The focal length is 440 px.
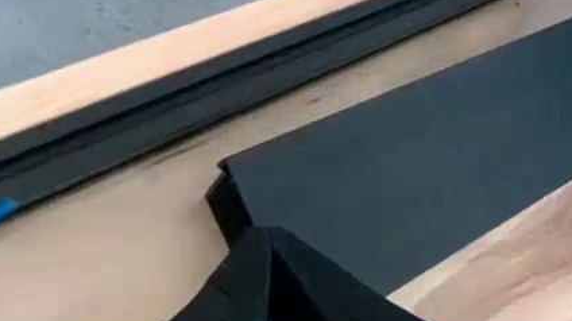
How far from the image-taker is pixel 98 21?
88.6 centimetres

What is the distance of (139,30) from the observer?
0.918 m

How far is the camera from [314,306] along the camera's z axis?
0.223 ft

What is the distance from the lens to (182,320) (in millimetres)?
60

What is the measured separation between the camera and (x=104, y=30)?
0.886 metres

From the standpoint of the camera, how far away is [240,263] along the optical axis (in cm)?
8.1
